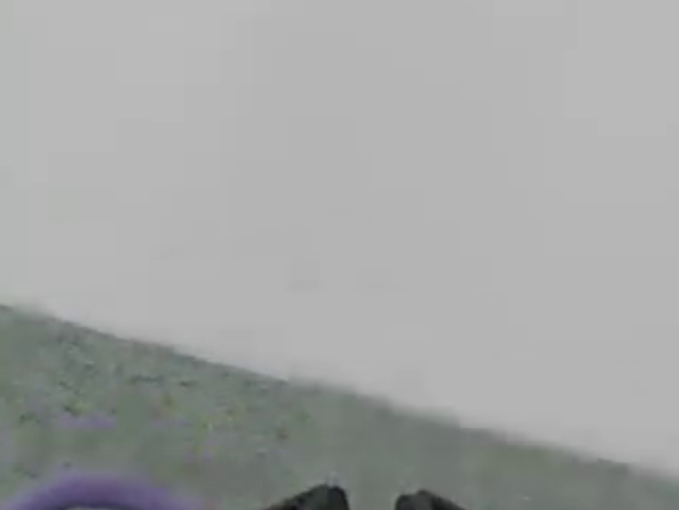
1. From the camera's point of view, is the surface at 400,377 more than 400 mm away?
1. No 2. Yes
2
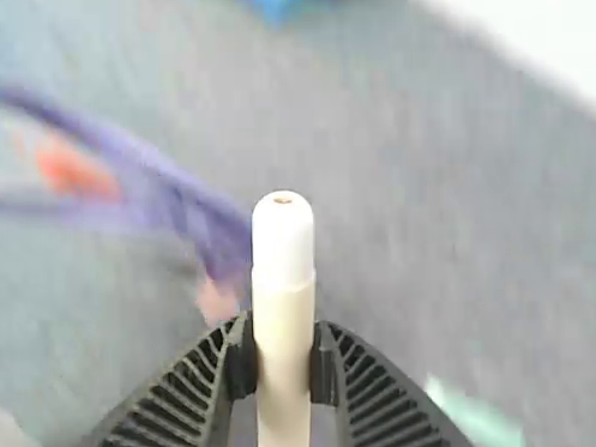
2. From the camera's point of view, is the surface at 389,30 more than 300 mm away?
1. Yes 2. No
1
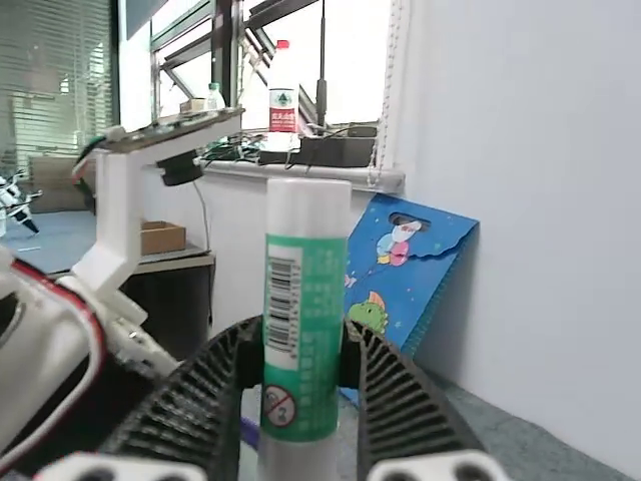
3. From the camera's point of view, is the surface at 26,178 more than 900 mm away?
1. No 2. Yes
2
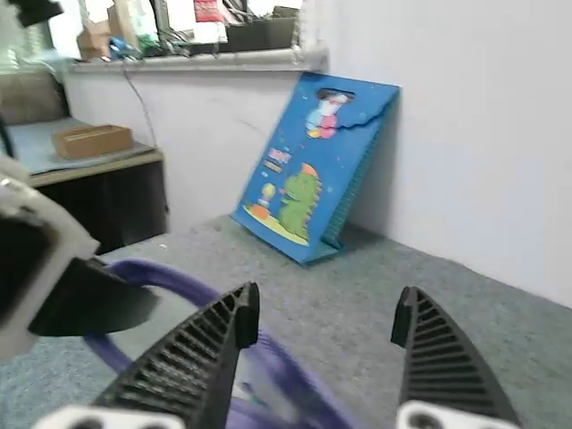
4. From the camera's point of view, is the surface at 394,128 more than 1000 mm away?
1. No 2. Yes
1
